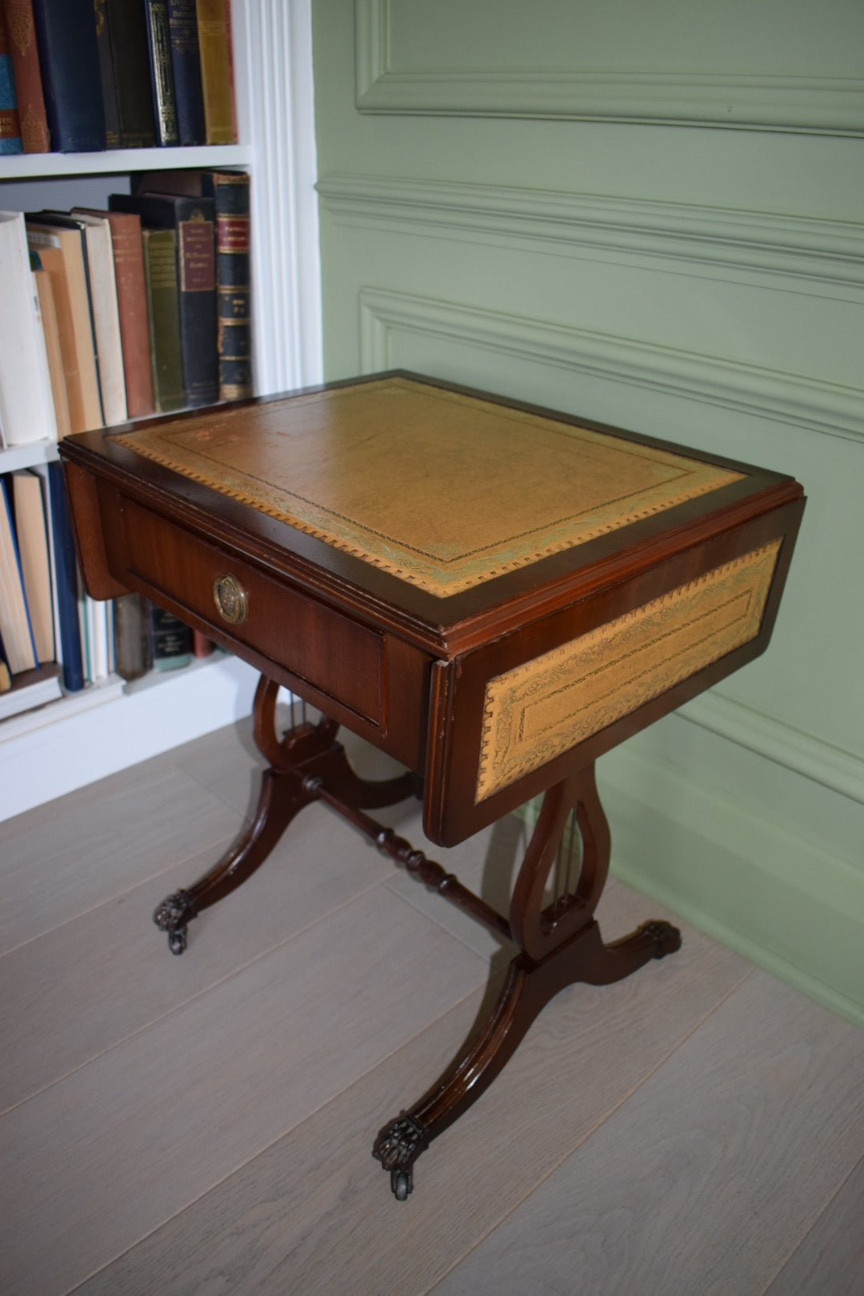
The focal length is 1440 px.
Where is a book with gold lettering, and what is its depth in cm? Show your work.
Position in the image: (226, 266)
Edges: (202, 170), (249, 395)
Span in pixels = √((249 - 202)² + (395 - 170)²) = 230 px
True span ≈ 22.8 cm
Distance from the camera = focal length × true span / span in pixels = 1440 × 22.8 / 230 = 142.7 cm
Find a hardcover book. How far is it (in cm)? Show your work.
Position in the image: (66, 582)
Edges: (56, 463), (74, 691)
Span in pixels = √((74 - 56)² + (691 - 463)²) = 229 px
True span ≈ 22.8 cm
Distance from the camera = focal length × true span / span in pixels = 1440 × 22.8 / 229 = 143.4 cm
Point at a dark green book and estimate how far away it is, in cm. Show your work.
Position in the image: (163, 319)
Edges: (157, 230), (170, 412)
Span in pixels = √((170 - 157)² + (412 - 230)²) = 182 px
True span ≈ 17.9 cm
Distance from the camera = focal length × true span / span in pixels = 1440 × 17.9 / 182 = 141.6 cm
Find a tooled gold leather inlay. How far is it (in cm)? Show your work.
Position in the image: (425, 476)
Edges: (119, 439), (731, 481)
Span in pixels = √((731 - 119)² + (481 - 439)²) = 613 px
True span ≈ 46.5 cm
Distance from the camera = focal length × true span / span in pixels = 1440 × 46.5 / 613 = 109.2 cm
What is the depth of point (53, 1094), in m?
1.187
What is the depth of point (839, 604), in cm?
117.8
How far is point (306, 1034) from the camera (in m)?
1.246
